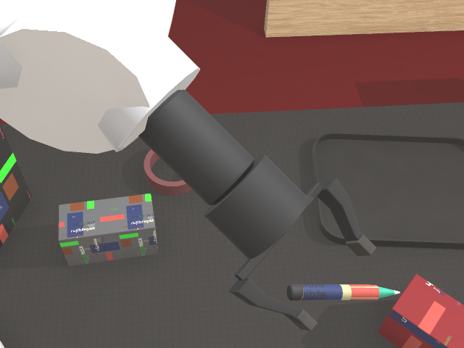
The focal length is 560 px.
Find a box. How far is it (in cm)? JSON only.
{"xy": [107, 229], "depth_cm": 75.8}
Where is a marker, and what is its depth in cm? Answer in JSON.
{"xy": [337, 292], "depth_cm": 40.2}
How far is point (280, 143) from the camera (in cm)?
96.2
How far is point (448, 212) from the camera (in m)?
0.881
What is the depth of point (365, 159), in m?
0.942
